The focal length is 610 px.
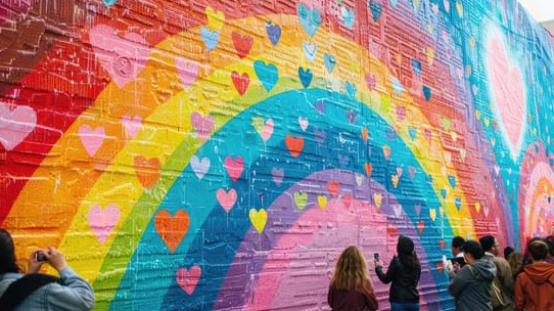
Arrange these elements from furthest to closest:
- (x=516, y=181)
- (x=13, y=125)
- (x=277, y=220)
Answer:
(x=516, y=181)
(x=277, y=220)
(x=13, y=125)

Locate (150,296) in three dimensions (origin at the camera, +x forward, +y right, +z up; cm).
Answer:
(434, -91, -101)

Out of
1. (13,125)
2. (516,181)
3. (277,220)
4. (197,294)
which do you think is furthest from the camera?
(516,181)

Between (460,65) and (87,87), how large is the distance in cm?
711

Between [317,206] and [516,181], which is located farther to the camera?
[516,181]

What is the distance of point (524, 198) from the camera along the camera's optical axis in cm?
1150

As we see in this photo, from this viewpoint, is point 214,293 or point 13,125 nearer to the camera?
point 13,125

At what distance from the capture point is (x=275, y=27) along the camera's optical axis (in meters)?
5.91

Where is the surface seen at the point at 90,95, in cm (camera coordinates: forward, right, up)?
(411, -127, 41)

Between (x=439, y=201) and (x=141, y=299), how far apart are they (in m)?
5.33

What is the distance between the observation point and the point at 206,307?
4.78 meters

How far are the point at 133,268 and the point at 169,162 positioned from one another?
0.84 metres

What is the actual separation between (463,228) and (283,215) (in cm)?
438

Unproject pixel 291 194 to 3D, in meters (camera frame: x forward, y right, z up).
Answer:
(5.84, 0.14, -0.38)

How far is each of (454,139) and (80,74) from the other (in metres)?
6.42

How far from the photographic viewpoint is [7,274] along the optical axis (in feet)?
9.32

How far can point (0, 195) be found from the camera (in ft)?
11.6

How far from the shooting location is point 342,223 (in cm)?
649

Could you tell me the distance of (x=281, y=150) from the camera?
5772 mm

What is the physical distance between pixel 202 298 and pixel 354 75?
3359 millimetres

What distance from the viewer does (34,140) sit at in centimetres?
374

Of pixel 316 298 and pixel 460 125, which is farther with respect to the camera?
pixel 460 125

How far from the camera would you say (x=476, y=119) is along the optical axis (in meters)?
9.95
